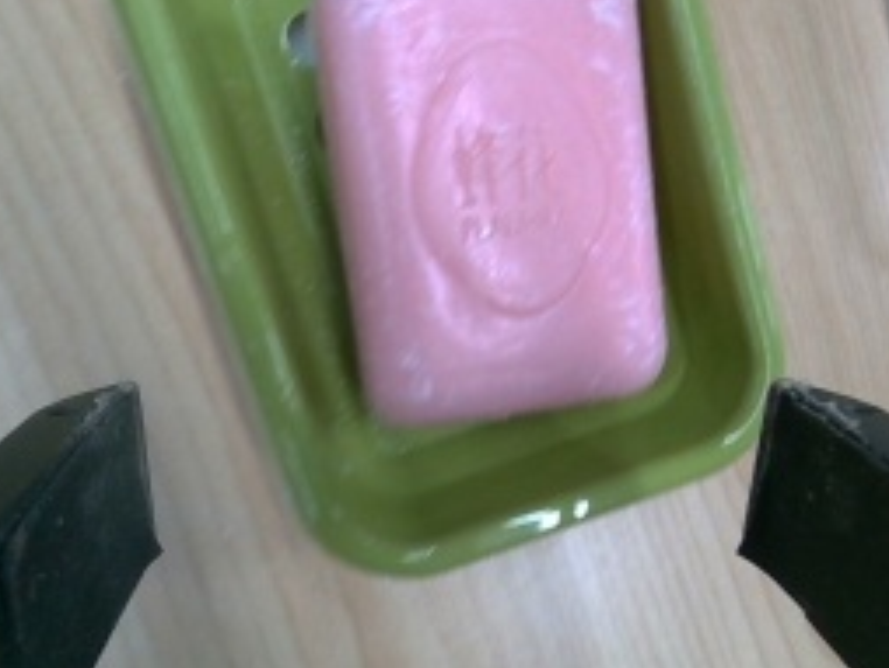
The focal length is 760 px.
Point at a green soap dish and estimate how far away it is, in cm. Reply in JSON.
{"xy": [421, 498], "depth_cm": 13.6}
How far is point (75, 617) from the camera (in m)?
0.08
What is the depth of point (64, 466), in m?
0.08
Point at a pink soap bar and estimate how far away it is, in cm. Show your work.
Location: (484, 106)
Edges: (336, 207), (650, 179)
Size in pixels = √((650 - 336)² + (207 - 179)²) = 315 px
Actual size ≈ 5.0 cm
Distance from the camera = focal length × actual size / size in pixels = 760 × 5.0 / 315 = 12.1 cm
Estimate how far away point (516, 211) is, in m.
0.12
